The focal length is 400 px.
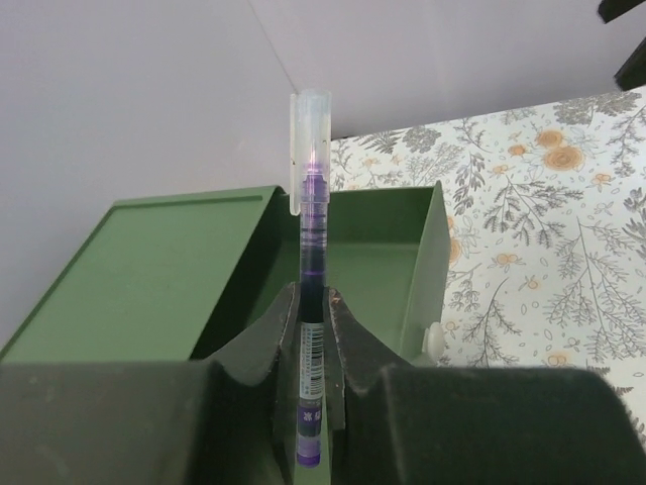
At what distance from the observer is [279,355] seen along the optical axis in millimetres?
83

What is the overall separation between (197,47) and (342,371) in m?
0.54

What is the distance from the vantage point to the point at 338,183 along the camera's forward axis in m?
0.62

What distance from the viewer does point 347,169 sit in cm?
63.1

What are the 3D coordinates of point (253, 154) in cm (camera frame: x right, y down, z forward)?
(-9.3, -13.9, 60.0)

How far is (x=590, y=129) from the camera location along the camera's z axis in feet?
1.55

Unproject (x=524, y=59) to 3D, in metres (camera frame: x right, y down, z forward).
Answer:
(0.286, -0.255, 0.534)

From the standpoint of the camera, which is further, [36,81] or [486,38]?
[486,38]

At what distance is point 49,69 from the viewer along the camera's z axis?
1.151 ft

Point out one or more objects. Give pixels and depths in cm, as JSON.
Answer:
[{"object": "chest", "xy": [142, 274], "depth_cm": 29.4}]

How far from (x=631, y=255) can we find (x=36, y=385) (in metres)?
0.46

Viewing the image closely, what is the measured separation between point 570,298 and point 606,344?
49 millimetres

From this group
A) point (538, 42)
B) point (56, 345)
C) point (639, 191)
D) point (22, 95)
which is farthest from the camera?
point (538, 42)

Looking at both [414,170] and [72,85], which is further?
[414,170]

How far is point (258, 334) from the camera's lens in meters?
0.09

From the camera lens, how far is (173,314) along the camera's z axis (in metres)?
0.25

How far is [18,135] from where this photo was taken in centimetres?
32.8

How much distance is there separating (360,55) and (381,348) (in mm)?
609
